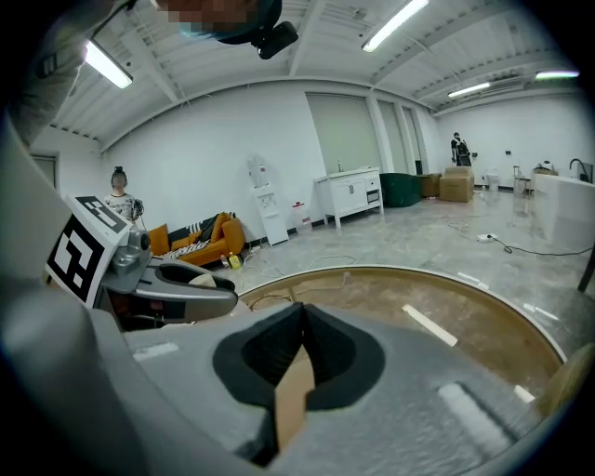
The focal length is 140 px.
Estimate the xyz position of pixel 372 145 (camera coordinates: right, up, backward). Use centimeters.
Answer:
(165.1, 198.7, -275.4)

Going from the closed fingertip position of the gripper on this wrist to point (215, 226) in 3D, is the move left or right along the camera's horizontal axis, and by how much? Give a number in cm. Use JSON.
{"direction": "left", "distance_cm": 107.2}

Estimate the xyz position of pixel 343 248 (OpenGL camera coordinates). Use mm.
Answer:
(453, -187, -1454)

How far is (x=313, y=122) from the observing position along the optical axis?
2154mm

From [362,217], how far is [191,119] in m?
3.456

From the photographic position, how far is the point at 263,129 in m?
1.975

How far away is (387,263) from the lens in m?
1.001

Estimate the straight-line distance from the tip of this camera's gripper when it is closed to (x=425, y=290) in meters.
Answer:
0.261

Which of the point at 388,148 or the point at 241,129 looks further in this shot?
the point at 388,148

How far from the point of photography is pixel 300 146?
7.196 ft

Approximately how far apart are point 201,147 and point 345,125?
2.780 meters

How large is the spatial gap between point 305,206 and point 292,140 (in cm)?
116.3

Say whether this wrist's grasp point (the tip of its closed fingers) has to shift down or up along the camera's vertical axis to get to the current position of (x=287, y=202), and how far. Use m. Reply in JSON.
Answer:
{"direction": "up", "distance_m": 0.544}

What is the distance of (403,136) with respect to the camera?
2.876m

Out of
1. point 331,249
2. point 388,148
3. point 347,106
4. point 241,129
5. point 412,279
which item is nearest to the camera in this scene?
point 412,279

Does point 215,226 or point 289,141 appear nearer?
point 215,226

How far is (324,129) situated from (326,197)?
57.67 inches

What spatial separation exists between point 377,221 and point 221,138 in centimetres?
280.8

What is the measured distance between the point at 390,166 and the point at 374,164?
1.330ft

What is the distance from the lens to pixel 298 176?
229.4 centimetres

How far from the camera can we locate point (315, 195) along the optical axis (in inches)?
96.14

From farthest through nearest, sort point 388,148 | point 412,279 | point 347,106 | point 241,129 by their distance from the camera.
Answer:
point 388,148 > point 347,106 > point 241,129 > point 412,279

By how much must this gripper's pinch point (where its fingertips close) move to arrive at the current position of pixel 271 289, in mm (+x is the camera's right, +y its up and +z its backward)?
(-65, -92, -222)

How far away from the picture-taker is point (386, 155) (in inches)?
107.94

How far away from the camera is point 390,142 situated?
2893 millimetres

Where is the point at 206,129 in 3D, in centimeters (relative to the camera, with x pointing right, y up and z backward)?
(-153.2, 165.1, -173.0)
